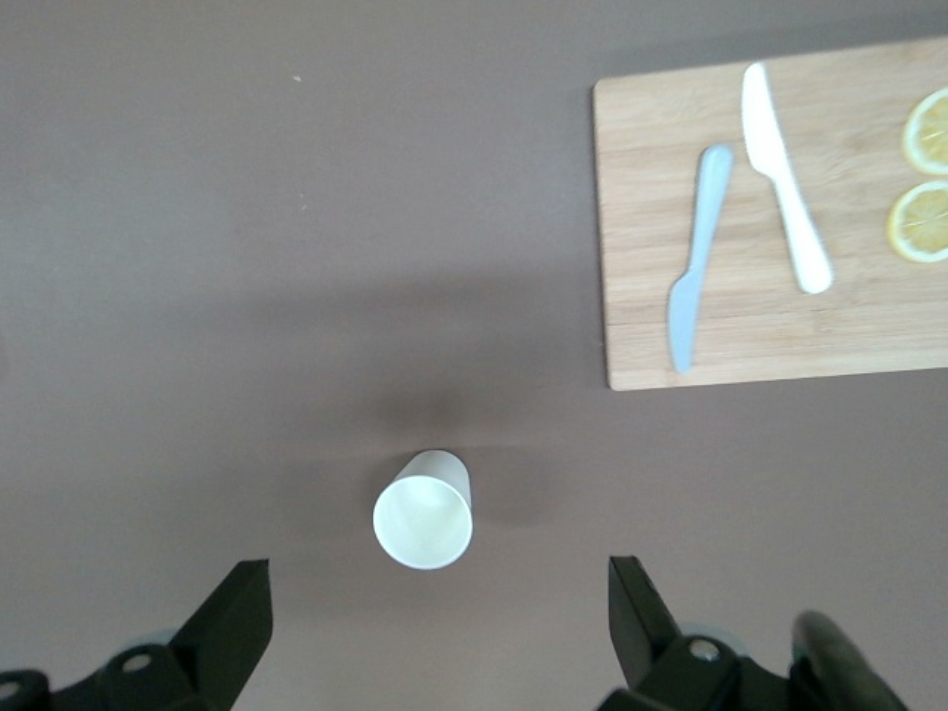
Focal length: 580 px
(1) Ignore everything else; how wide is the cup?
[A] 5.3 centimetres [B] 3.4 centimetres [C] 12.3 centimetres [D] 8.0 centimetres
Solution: D
